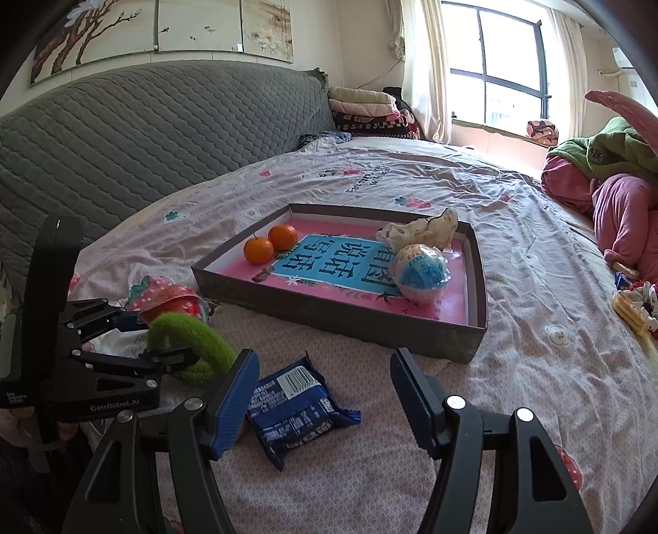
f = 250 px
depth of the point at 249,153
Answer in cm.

Approximately 97.9 cm

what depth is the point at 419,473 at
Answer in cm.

Approximately 11.4 cm

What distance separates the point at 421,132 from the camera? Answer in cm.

Approximately 203.8 cm

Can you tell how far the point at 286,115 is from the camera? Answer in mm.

Approximately 1153 mm

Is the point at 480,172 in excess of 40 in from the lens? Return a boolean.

False

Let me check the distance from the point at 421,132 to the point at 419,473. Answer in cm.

Approximately 269.2 cm

